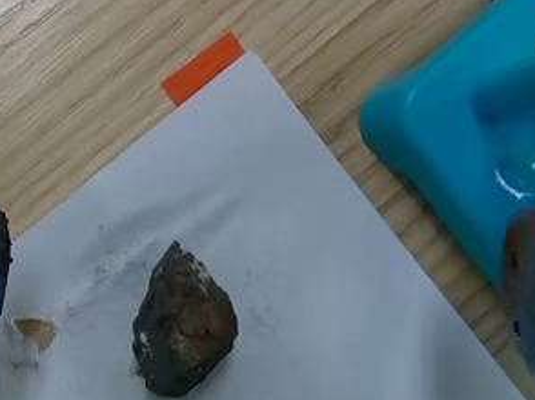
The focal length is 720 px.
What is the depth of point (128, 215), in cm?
14.8
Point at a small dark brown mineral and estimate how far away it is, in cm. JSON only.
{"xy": [188, 324], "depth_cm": 13.0}
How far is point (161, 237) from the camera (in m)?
0.149
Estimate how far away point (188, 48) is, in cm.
15.2
